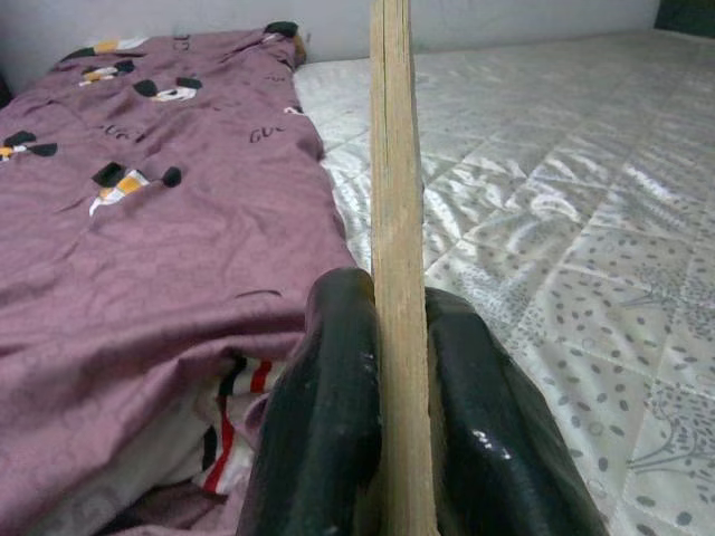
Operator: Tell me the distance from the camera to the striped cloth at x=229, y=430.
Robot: 25 cm
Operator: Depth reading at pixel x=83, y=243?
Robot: 46 cm
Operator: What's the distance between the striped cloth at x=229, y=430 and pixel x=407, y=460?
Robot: 21 cm
